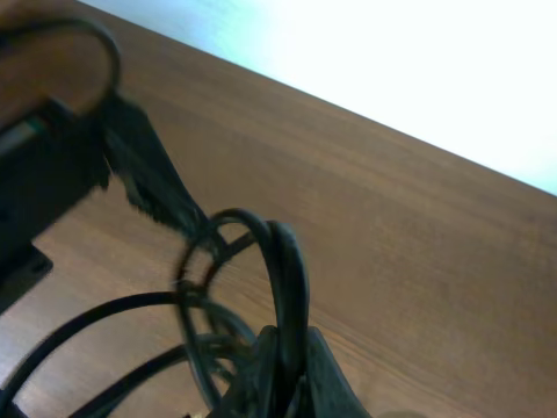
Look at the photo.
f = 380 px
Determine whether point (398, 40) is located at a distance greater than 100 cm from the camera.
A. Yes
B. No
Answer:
B. No
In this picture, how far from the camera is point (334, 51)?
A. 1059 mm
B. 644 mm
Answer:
B. 644 mm
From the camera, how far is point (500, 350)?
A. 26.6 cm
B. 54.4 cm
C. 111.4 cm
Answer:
B. 54.4 cm
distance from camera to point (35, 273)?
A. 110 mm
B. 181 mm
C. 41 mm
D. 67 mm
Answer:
B. 181 mm
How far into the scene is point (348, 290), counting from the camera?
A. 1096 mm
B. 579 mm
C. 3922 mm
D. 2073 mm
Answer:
B. 579 mm
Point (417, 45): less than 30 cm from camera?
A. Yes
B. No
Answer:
B. No
